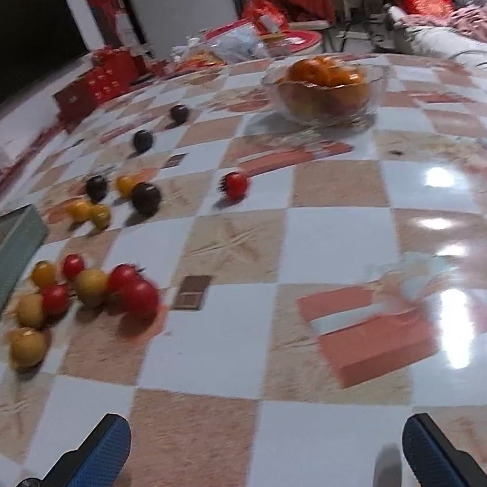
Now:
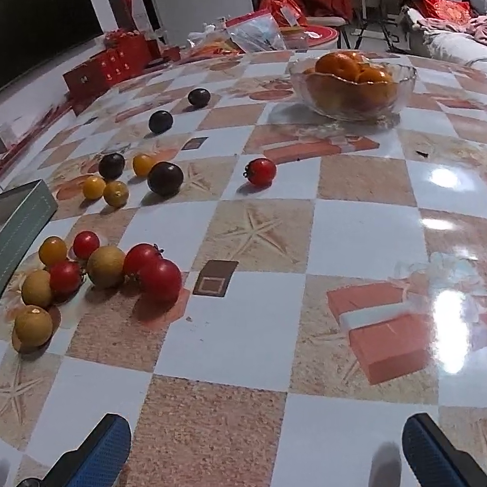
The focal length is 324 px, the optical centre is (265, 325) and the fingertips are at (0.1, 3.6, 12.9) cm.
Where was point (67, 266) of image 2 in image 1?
[57, 289]
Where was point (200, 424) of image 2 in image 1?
[180, 433]
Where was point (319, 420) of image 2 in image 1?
[292, 425]
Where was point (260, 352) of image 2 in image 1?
[234, 362]
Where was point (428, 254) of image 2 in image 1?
[400, 254]
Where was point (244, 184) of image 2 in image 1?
[220, 198]
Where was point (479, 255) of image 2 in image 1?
[455, 250]
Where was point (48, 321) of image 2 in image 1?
[41, 342]
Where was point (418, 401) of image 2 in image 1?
[390, 402]
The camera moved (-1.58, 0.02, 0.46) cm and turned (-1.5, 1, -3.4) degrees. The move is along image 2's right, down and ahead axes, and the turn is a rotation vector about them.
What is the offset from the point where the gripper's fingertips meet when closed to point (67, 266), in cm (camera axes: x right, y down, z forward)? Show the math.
In image 1: (57, 289)
Lens distortion: too large to triangulate
Depth ≈ 17.7 cm
Right of the camera ≈ -12.7 cm
Down from the camera ≈ -3.8 cm
From the fingertips = (right, down, depth) - fingertips = (-12.7, -3.8, 17.7) - (0.1, 3.6, 12.9) = (-12.8, -7.4, 4.8) cm
If I closed now, would that point be between the fingertips? no
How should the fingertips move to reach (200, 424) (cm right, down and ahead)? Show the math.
In image 1: (180, 433)
Lens distortion: too large to triangulate
Depth ≈ 13.3 cm
Right of the camera ≈ -2.8 cm
Down from the camera ≈ 4.2 cm
From the fingertips = (right, down, depth) - fingertips = (-2.8, 4.2, 13.3) - (0.1, 3.6, 12.9) = (-2.9, 0.6, 0.4) cm
If I closed now, would that point be between the fingertips? maybe
